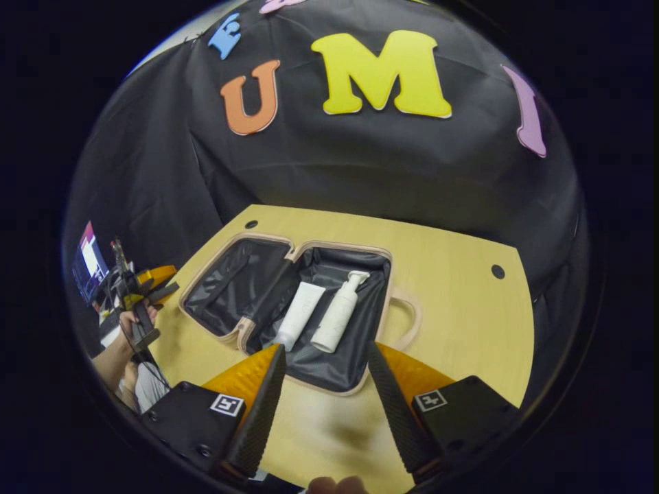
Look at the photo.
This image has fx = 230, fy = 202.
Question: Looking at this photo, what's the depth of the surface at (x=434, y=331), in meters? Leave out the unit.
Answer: 0.399

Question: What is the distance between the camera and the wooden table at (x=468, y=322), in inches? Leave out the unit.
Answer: 15.5

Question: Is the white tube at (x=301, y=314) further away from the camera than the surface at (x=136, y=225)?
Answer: no

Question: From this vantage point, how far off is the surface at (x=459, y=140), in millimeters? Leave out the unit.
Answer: 476

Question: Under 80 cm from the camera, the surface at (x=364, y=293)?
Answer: yes

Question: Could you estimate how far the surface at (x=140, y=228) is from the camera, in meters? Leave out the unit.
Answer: 0.801

